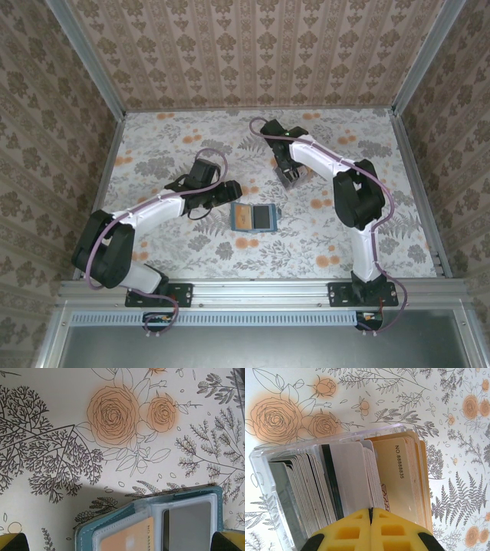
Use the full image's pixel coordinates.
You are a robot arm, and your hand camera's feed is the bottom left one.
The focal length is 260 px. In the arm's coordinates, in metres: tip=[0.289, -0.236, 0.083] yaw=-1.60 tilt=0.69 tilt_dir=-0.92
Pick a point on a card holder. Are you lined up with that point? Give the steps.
Card holder: at (148, 549)
Where the gripper would land if lowered vertically: (56, 506)
Offset right in the image ≈ 0.058 m
Offset up in the image ≈ -0.035 m
Image right, in the arm's axes = (cos(yaw), sin(yaw)) = (cos(-1.60), sin(-1.60)) = (-0.029, -1.000)
Image up, in the arm's axes = (-sin(yaw), cos(yaw)) = (1.000, -0.029)
Move = offset right × image right + offset up × image up = 0.058 × (-0.029, -1.000) + (-0.035) × (1.000, -0.029) = (-0.037, -0.057) m
New position = tip + move = (0.289, -0.236) + (-0.037, -0.057) = (0.252, -0.293) m
Distance to move = √((-0.037)² + (-0.057)²) = 0.068 m
Lined up (within 0.02 m)? 0.068 ≥ 0.02, so no
